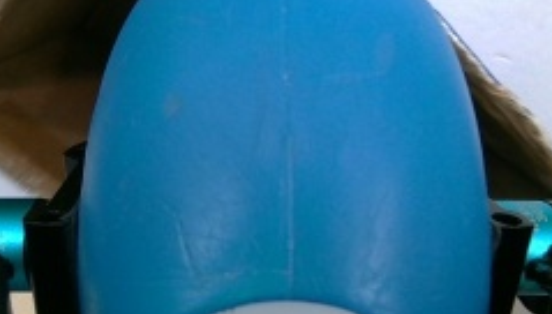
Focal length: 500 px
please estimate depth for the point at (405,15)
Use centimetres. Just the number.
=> 8
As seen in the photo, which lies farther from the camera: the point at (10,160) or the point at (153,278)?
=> point at (10,160)
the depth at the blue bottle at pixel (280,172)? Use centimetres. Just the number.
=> 7
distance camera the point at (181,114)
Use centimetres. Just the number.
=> 7
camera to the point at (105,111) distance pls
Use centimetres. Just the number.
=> 8
